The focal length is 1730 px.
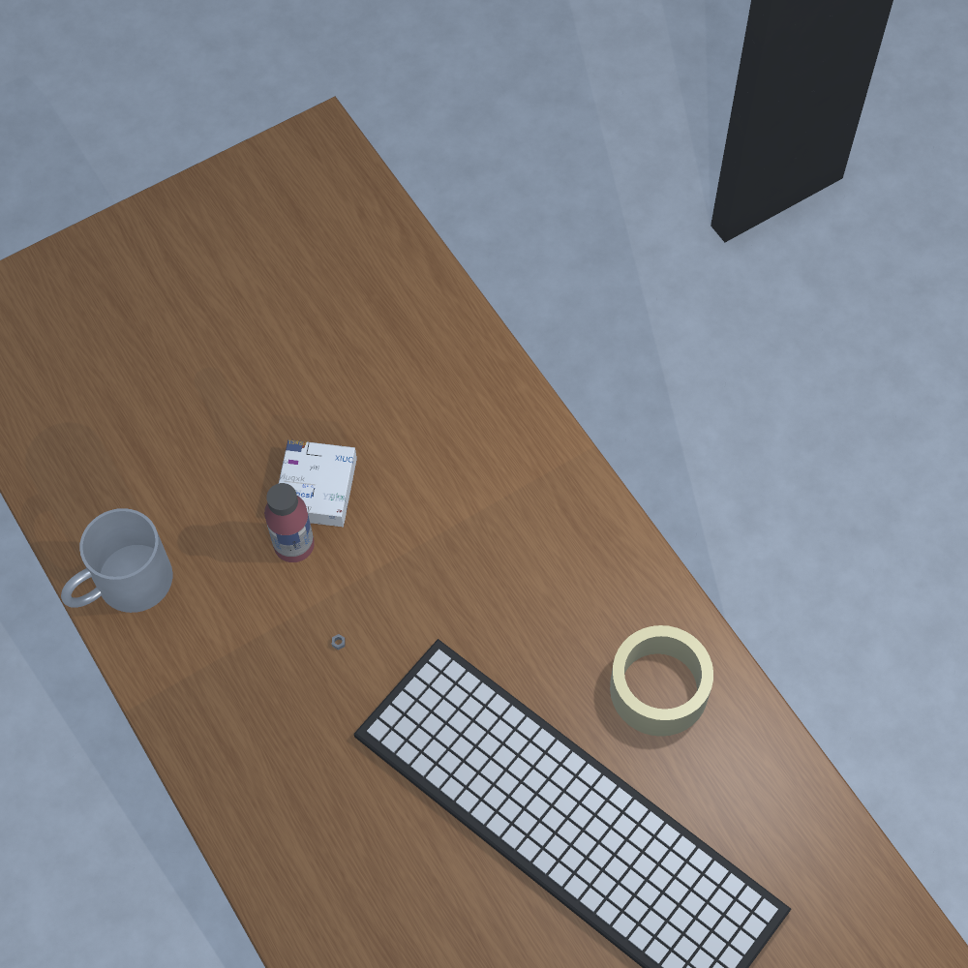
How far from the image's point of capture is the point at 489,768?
1.692 m

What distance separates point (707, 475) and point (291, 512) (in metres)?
1.297

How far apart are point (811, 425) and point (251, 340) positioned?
1.291 meters

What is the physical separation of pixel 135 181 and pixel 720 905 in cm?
201.5

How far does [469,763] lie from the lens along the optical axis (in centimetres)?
169.4

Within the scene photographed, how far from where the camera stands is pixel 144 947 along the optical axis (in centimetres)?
255.3

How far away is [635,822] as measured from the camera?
1669 mm

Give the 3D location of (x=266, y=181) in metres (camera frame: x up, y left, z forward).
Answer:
(0.355, 0.255, 2.035)

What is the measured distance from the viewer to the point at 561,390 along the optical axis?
2972mm

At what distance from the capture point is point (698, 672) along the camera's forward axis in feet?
5.654

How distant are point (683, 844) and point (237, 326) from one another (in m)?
0.757

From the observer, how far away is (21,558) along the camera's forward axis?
284.0cm

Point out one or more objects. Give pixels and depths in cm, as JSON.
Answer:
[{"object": "bottle", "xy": [288, 524], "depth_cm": 173.8}, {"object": "mug", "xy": [120, 556], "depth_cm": 181.4}]

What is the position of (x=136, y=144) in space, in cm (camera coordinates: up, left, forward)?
(63.0, 64.4, 322.0)

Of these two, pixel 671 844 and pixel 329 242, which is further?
pixel 329 242

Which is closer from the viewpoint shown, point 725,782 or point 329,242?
point 725,782

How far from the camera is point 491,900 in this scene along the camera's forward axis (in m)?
1.650
